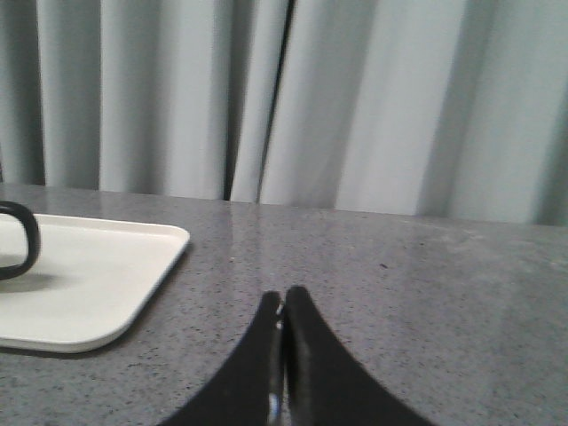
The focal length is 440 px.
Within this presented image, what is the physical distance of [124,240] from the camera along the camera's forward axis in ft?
1.566

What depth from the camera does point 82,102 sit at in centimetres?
65.6

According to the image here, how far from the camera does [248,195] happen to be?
654mm

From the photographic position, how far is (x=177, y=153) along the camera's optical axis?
651 millimetres

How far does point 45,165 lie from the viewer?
67.0 cm

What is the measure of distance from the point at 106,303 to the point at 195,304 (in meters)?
0.070

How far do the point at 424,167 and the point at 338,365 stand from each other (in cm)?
58.7

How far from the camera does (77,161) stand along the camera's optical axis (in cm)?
68.2

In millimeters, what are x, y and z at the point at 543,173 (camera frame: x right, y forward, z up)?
(370, 622, 41)

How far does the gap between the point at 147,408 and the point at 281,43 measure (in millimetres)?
477

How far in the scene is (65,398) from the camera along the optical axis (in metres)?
0.259

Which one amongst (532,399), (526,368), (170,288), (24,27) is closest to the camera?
(532,399)

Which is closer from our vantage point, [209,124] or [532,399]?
[532,399]

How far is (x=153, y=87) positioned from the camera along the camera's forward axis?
25.13 inches

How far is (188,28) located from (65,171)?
29.1 centimetres

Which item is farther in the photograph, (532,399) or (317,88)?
(317,88)

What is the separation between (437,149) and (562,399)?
39.6cm

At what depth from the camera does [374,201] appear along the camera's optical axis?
0.656m

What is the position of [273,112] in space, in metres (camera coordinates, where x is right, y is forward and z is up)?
(-0.011, 0.622, 0.129)

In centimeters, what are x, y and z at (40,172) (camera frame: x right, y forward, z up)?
(-37.9, 69.4, 4.7)

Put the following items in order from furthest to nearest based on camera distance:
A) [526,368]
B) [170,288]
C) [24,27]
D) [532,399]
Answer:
1. [24,27]
2. [170,288]
3. [526,368]
4. [532,399]

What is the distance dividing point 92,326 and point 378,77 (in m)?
0.467

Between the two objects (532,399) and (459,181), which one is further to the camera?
(459,181)
